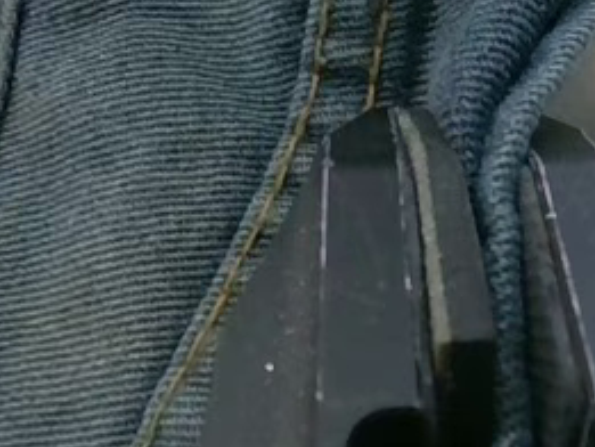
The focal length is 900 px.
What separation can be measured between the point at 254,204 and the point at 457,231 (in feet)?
0.113

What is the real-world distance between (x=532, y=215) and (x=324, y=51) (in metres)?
0.034

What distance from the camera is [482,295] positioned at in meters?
0.063

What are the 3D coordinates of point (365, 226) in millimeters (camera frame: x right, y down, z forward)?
(5, 0, 67)

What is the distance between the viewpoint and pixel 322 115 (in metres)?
0.095

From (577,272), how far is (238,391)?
0.99 inches

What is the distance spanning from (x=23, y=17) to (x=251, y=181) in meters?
0.040

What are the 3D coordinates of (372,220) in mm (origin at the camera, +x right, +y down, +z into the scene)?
(6, 0, 67)

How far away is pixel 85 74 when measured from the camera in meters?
0.110

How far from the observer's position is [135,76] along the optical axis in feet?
0.353

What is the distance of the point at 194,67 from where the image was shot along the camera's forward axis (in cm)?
10.5

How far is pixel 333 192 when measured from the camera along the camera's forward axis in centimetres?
7.0

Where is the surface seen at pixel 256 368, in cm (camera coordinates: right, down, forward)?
(-0.3, 1.0, 6.3)

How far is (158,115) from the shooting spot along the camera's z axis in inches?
4.13

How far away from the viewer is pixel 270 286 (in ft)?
0.219

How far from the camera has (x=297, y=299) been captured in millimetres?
64

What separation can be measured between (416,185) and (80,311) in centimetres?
4.7

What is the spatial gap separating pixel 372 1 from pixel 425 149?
2.6cm
